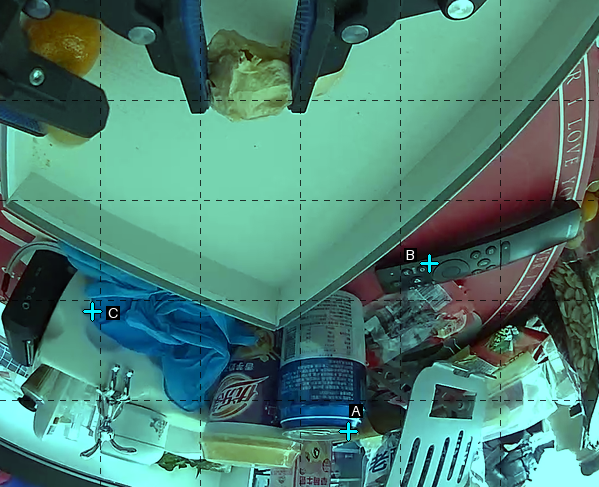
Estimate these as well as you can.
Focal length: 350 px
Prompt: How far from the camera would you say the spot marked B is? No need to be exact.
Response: 0.23 m from the camera.

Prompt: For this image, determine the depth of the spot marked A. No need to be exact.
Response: Its depth is about 0.22 m.

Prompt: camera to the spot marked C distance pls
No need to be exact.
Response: Roughly 0.25 m from the viewpoint.

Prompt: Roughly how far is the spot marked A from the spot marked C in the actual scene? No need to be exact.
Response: Straight line: 0.21 m.

